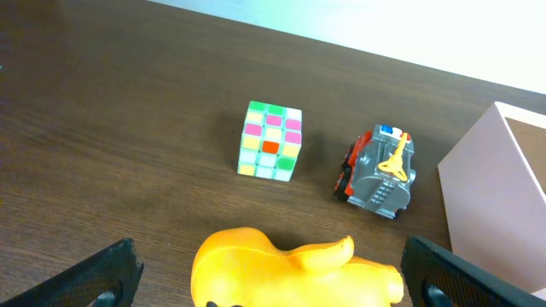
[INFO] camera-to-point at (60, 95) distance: 32.7 cm
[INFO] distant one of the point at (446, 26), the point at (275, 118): The point at (446, 26)
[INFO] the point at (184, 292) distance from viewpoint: 20.5 cm
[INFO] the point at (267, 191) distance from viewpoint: 28.2 cm
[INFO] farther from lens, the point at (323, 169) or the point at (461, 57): The point at (461, 57)
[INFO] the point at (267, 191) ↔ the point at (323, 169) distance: 7.5 cm
